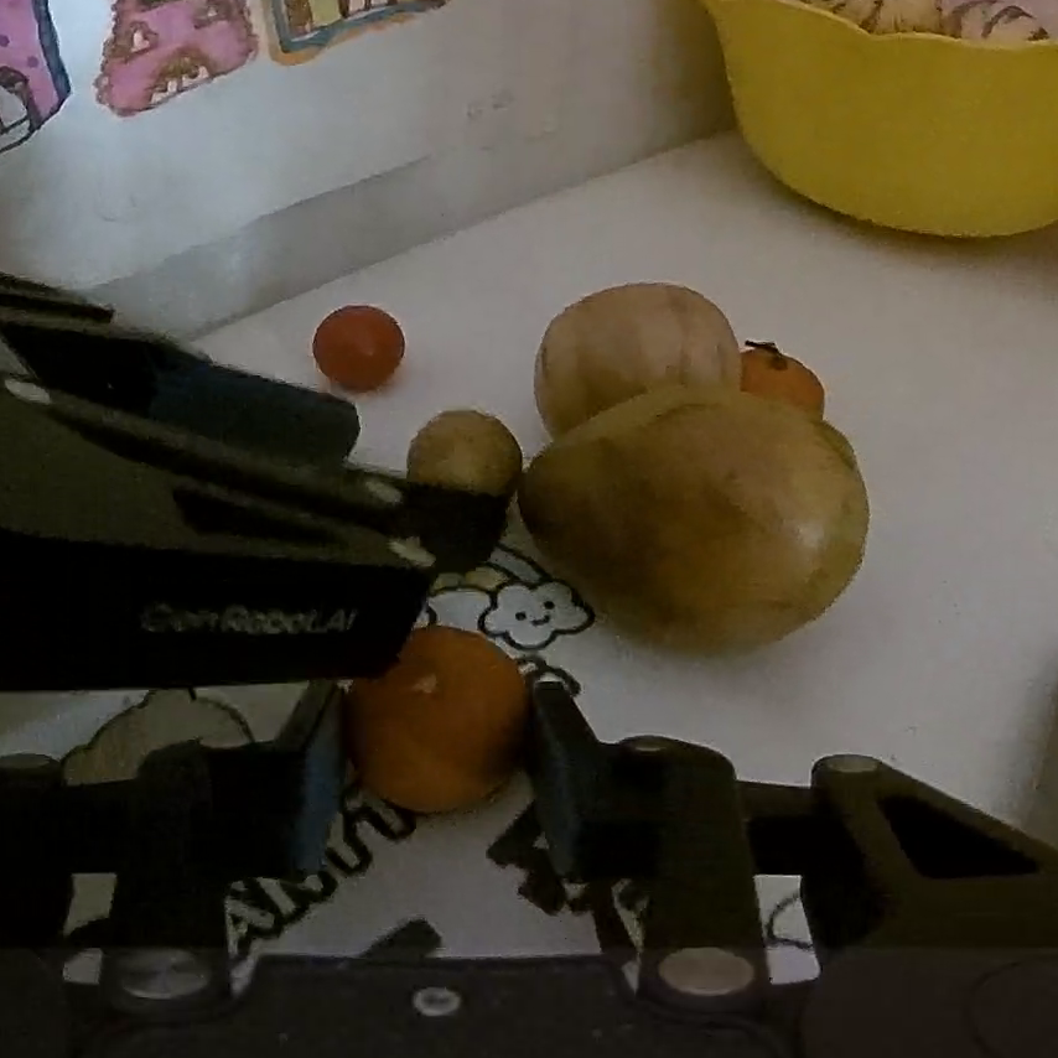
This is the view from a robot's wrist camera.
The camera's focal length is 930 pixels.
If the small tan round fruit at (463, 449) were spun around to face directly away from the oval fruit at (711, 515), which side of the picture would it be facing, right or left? left
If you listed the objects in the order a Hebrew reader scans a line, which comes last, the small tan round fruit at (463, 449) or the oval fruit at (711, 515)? the small tan round fruit
